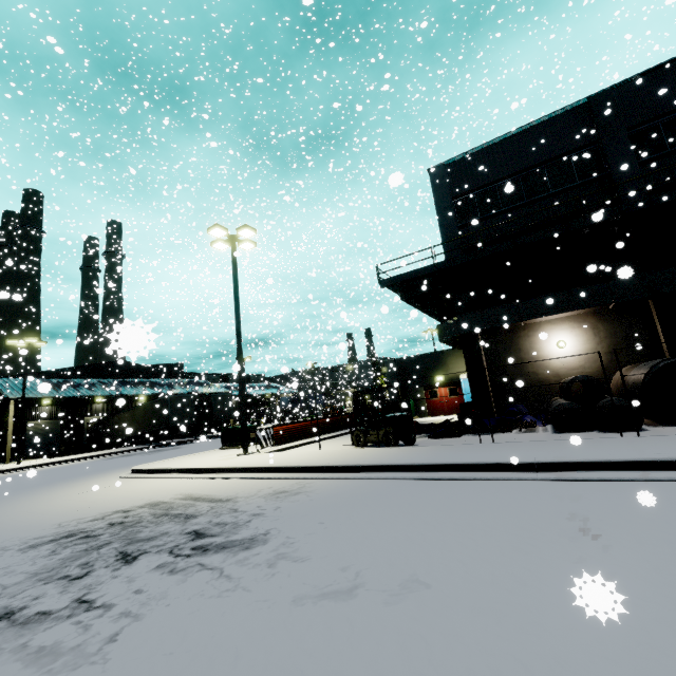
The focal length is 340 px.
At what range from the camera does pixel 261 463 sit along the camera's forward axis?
11031 millimetres

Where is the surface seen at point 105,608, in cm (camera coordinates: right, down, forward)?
(-242, 281, 351)

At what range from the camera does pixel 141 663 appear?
8.57 ft

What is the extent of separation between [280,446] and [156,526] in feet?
32.4

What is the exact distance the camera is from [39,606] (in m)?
3.70

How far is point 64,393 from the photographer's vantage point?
32.9 meters

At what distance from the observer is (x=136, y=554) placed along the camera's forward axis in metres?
4.97

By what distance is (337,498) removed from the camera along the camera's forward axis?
6.72 metres

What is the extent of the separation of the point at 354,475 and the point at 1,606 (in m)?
6.12

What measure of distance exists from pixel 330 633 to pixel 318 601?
0.52 meters

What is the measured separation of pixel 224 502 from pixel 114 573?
3.18m

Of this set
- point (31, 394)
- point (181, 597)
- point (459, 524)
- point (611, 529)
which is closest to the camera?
point (181, 597)

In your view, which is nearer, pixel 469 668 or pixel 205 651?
pixel 469 668

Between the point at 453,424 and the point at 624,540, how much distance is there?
10.9 meters

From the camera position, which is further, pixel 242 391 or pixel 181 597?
pixel 242 391

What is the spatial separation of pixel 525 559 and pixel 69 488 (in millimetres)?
14998

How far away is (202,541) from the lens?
16.9ft

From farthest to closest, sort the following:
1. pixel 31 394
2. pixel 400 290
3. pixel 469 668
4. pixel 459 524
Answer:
pixel 31 394
pixel 400 290
pixel 459 524
pixel 469 668

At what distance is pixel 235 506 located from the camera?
7008mm

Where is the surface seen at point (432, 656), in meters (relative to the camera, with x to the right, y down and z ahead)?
(0.65, 2.20, 2.34)

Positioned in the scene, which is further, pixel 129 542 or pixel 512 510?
pixel 129 542

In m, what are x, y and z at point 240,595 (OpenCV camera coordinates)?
(-1.00, 2.63, 3.46)

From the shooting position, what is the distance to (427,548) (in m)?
4.01
